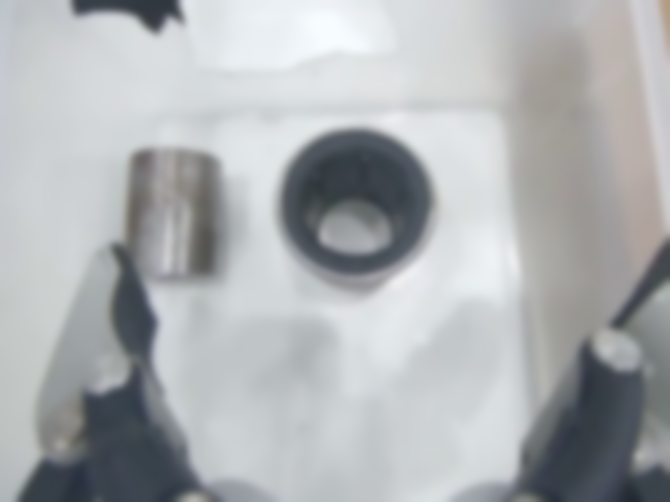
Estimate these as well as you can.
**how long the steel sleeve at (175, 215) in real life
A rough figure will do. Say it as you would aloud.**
fifty-two millimetres

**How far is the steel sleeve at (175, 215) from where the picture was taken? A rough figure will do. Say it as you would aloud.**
one hundred seventy-eight millimetres

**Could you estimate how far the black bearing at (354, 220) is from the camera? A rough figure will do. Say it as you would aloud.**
two hundred fifteen millimetres

